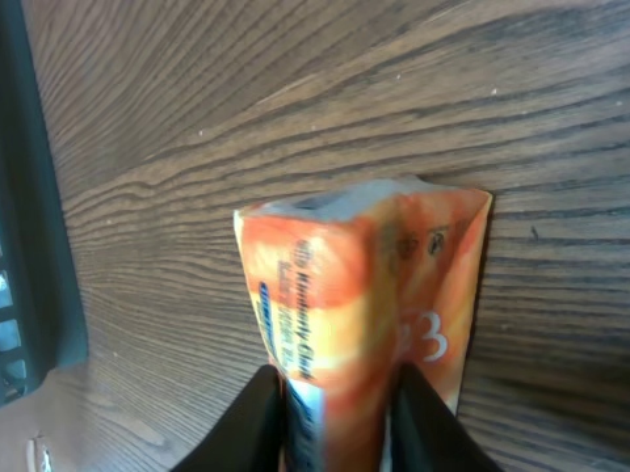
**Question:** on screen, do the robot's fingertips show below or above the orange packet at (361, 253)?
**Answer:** below

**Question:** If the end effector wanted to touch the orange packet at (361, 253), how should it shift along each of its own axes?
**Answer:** 0.6 cm to the right, then 4.1 cm up, then 1.4 cm back

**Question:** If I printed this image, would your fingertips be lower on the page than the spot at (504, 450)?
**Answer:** no

